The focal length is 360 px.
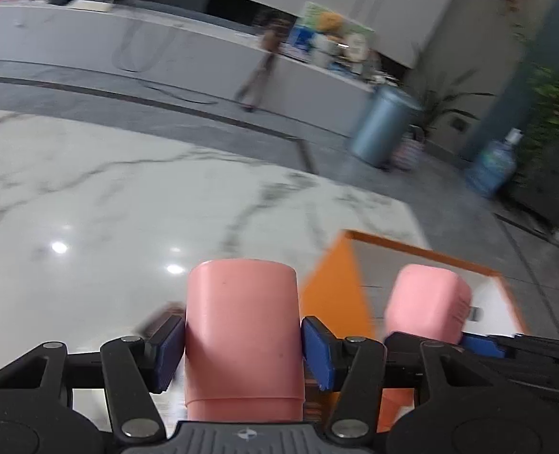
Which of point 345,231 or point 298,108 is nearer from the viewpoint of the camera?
point 345,231

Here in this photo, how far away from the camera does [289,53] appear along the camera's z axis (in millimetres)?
1632

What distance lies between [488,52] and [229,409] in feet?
8.36

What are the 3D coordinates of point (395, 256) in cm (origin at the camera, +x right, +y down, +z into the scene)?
(13.8, 3.4, 40.9)

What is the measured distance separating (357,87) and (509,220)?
5.349 ft

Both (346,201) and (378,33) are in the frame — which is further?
(378,33)

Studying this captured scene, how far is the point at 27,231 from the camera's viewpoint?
33.6 cm

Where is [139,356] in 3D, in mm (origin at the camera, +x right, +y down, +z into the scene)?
(-42, 39, 98)

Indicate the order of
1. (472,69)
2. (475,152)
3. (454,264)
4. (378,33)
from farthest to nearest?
(475,152), (472,69), (378,33), (454,264)

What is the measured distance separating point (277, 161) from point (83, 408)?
1.29 meters

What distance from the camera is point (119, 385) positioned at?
0.235ft

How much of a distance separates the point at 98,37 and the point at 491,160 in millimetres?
2564

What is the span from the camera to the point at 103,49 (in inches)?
54.13

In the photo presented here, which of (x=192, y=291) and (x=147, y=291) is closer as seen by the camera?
(x=192, y=291)

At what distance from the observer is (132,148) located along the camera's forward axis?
0.51 meters

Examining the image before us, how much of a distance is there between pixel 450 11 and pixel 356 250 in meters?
2.06

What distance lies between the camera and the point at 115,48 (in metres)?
1.39

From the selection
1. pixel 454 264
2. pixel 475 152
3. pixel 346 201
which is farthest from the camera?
pixel 475 152

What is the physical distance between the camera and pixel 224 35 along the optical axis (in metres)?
1.52

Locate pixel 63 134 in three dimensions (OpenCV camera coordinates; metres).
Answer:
(-0.332, -0.148, 0.472)

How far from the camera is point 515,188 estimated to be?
2377 millimetres

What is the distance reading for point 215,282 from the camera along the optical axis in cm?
14.2

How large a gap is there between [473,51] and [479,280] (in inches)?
81.66
